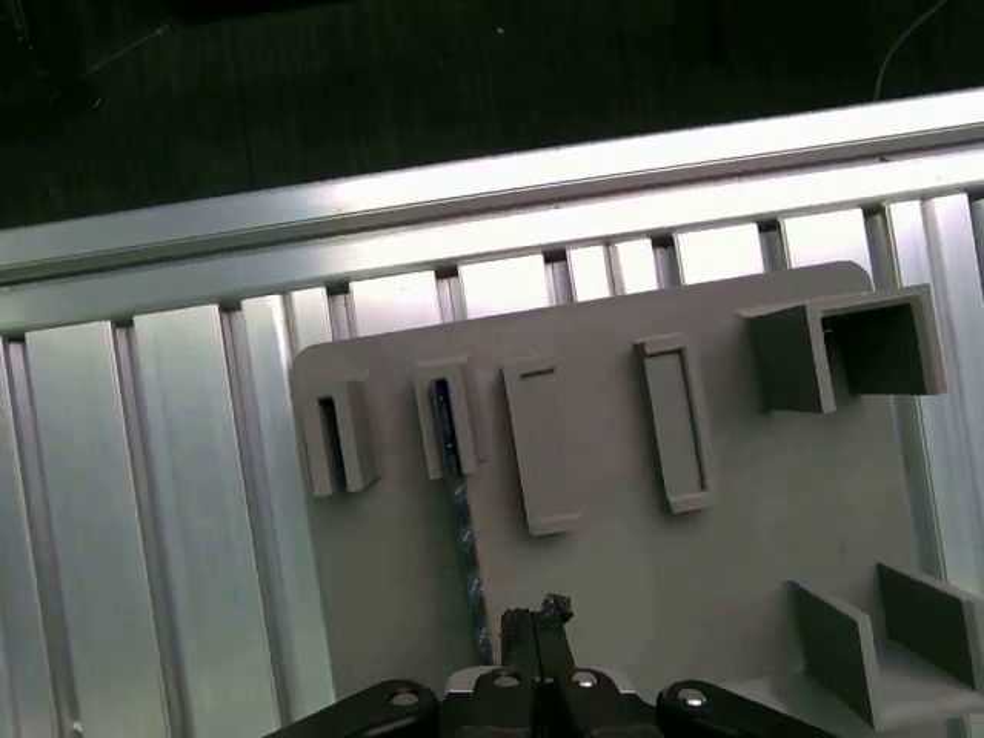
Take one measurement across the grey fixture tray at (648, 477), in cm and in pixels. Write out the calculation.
Real size ~ 20.9 cm
Opposite edges: (321, 578), (903, 490)
Size in the image = sqrt((903 - 321)**2 + (578 - 490)**2) = 589 px
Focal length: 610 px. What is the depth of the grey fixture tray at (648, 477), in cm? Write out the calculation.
Depth = focal length * real size / size in the image = 610 * 20.9 / 589 = 21.6 cm
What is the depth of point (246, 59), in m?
1.044
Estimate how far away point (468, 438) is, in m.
0.190
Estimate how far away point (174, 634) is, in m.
0.217
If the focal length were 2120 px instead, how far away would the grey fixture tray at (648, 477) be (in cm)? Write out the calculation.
Depth = focal length * real size / size in the image = 2120 * 20.9 / 589 = 75.2 cm
